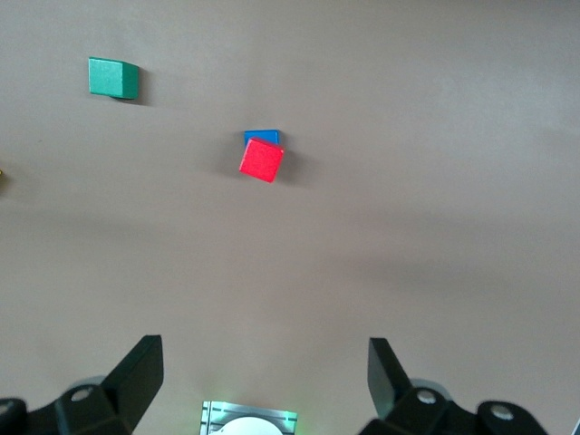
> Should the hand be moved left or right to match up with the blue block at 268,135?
Left, as far as I can tell.
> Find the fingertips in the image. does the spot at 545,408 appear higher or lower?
In the image, the spot at 545,408 appears lower than the fingertips.
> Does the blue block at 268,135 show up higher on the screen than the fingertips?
Yes.
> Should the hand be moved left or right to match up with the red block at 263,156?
Left, as far as I can tell.
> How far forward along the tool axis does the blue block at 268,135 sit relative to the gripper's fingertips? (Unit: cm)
About 38 cm along the axis.
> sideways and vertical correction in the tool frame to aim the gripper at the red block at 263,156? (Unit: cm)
It's 3 cm left and 11 cm up in the gripper's frame.
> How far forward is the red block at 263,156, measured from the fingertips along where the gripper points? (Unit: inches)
13 in forward.
